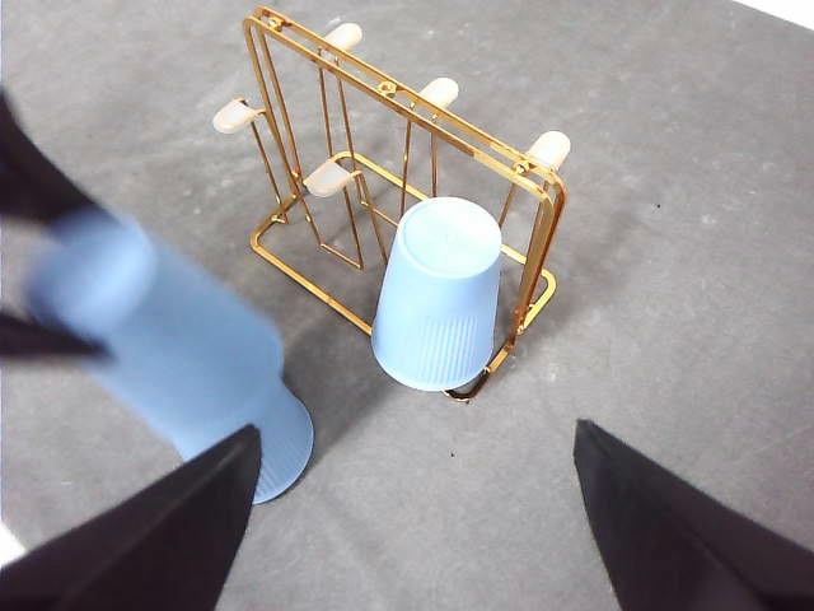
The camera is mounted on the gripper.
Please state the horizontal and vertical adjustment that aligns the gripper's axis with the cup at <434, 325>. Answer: right: 0.3 in, down: 2.0 in
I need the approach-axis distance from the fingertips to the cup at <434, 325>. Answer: about 7.2 in
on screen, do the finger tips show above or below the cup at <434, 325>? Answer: below
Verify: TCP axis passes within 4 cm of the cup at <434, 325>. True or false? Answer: false
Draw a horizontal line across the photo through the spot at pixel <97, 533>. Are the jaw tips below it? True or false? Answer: false
